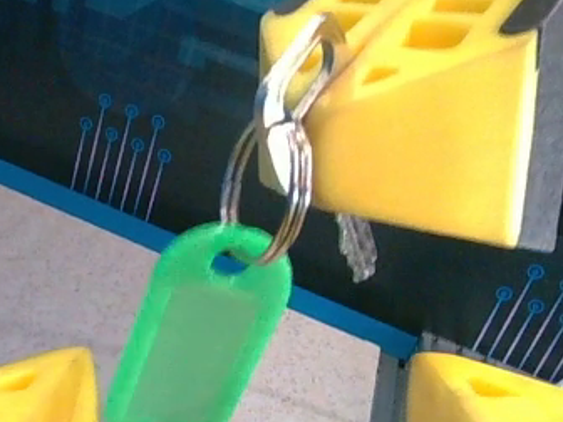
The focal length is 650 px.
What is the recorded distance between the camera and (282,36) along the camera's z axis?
0.370ft

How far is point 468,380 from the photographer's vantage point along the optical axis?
0.083 meters

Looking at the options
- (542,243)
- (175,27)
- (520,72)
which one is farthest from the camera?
(175,27)

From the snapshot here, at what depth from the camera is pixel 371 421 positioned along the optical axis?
2.143 feet

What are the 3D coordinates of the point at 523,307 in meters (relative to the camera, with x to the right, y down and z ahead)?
(0.270, 0.106, 0.758)

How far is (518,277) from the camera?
0.745 m

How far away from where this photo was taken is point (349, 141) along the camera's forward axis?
0.095 meters

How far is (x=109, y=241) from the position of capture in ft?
2.492

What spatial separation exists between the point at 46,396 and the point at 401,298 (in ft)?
2.437

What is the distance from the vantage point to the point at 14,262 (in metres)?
0.673

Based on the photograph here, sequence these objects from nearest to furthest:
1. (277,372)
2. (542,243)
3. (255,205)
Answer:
(542,243)
(277,372)
(255,205)

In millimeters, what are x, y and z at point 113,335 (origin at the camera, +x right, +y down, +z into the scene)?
(-162, 119, 630)

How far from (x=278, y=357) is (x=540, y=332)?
305 millimetres

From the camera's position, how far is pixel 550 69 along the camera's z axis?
0.340ft

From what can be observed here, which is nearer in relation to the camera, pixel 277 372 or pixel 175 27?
pixel 277 372

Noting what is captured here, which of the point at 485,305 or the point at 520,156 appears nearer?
the point at 520,156

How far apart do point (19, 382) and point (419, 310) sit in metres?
0.745

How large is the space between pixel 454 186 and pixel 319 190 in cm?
2.1

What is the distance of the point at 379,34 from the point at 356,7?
0.042 ft

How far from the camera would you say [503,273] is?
2.454ft

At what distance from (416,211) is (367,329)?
0.713 m

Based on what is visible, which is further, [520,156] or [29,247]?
[29,247]

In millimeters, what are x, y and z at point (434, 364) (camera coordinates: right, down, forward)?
(19, 19, 87)
